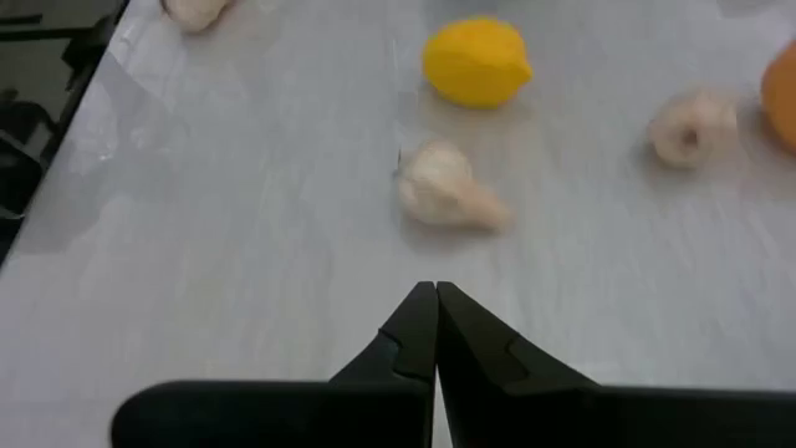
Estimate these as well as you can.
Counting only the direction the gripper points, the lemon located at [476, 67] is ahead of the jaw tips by 16.1 centimetres.
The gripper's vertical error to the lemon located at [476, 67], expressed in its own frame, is 6.0 centimetres up.
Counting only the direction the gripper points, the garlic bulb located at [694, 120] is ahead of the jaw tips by 12.1 centimetres.
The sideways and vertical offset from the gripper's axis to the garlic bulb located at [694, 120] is 14.3 centimetres to the right and 3.4 centimetres up.
